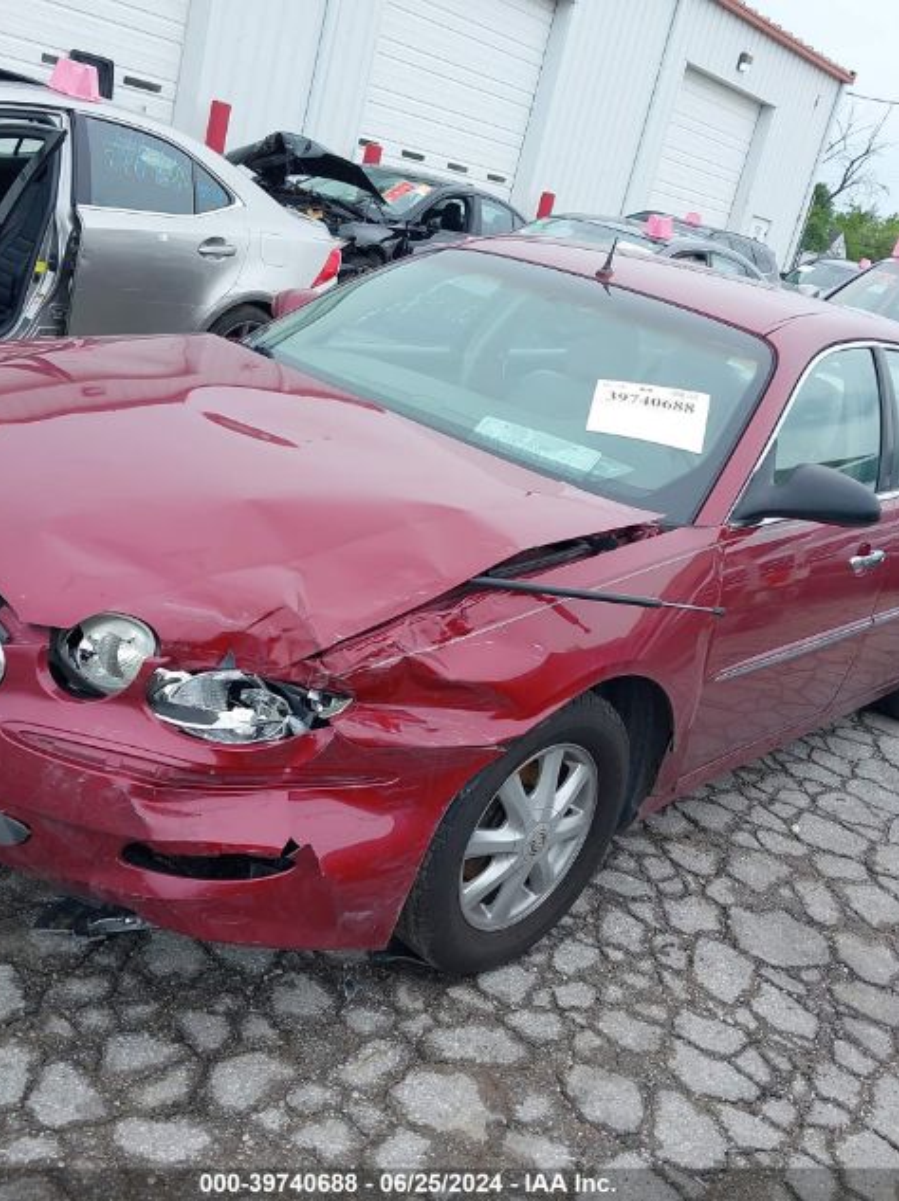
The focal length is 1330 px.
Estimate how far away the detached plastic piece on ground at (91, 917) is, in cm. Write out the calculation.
Opposite edges: (38, 913), (148, 928)
Physical span ~ 21.9 cm
Span in the image = sqrt((148 - 38)**2 + (928 - 913)**2) = 111 px
Depth = focal length * physical span / span in the image = 1330 * 21.9 / 111 = 262.4 cm
